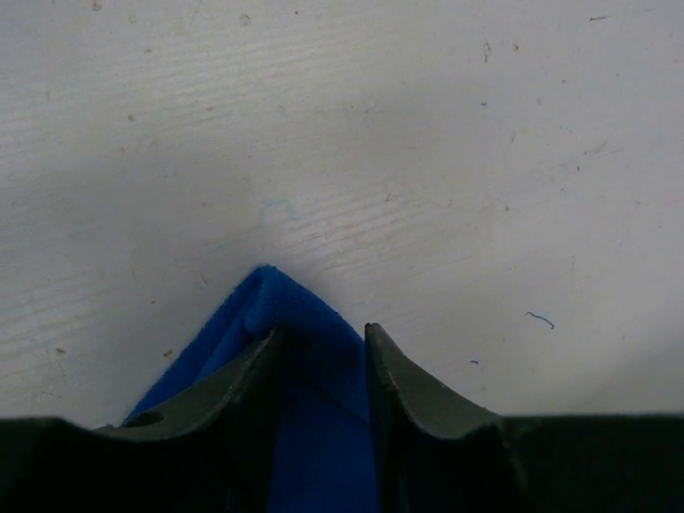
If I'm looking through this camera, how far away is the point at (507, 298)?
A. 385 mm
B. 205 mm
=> B.
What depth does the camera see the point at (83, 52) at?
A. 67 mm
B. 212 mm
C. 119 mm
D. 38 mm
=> C.
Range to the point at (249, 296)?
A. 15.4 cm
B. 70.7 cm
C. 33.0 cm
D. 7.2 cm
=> A.
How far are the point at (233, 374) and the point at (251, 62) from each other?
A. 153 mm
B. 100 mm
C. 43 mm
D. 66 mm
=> B.
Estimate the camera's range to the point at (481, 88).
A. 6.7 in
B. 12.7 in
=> A.
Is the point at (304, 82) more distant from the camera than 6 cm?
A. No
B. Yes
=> B.
